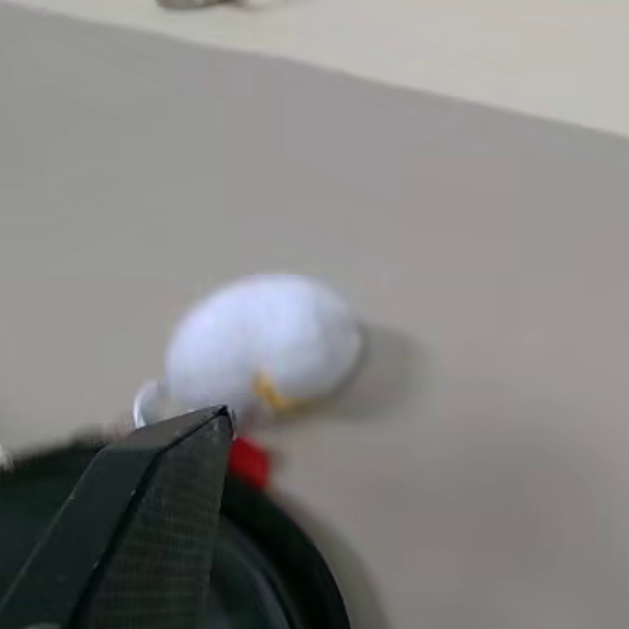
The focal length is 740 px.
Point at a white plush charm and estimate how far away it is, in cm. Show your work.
Position in the image: (264, 346)
Edges: (167, 350), (360, 350)
Size in the image = 360 − 167 = 193 px
Actual size ≈ 6.6 cm
Distance from the camera = focal length × actual size / size in the image = 740 × 6.6 / 193 = 25.3 cm
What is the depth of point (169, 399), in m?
0.263
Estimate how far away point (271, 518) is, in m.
0.221
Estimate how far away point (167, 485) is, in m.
0.079
